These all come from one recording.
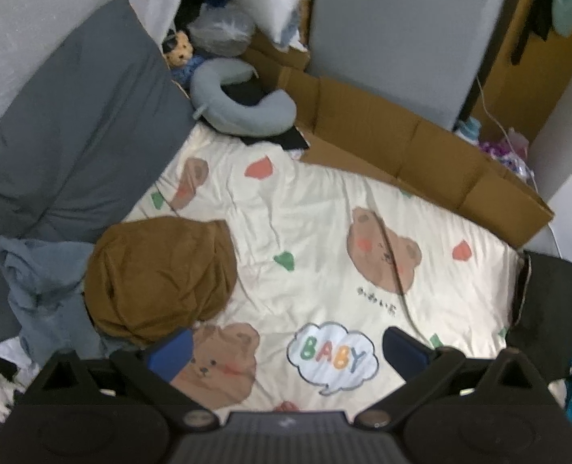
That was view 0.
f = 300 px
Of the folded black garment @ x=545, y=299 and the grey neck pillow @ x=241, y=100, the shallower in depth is the folded black garment.
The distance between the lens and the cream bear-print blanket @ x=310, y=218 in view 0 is 72 cm.
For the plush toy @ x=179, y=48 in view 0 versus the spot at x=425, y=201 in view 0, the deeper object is the spot at x=425, y=201 in view 0.
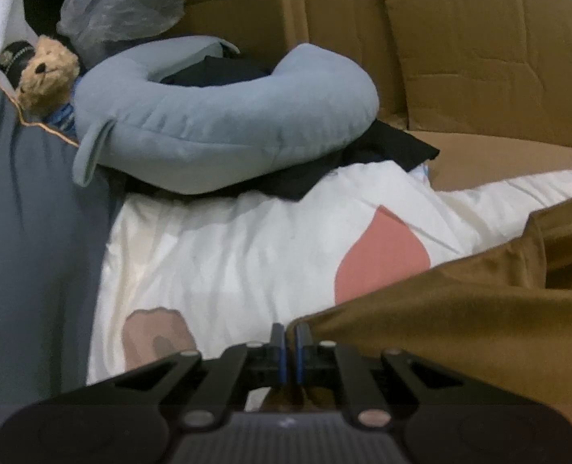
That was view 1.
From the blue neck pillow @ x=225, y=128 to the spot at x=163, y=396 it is 16 cm.
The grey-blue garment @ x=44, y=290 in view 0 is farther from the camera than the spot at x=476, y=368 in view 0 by 31 cm.
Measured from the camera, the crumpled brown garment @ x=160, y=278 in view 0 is 51 cm away.
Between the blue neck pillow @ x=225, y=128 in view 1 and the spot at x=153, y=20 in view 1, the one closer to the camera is the blue neck pillow @ x=225, y=128 in view 1.
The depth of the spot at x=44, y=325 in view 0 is 39 cm.
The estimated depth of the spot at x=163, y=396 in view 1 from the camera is 6 cm.
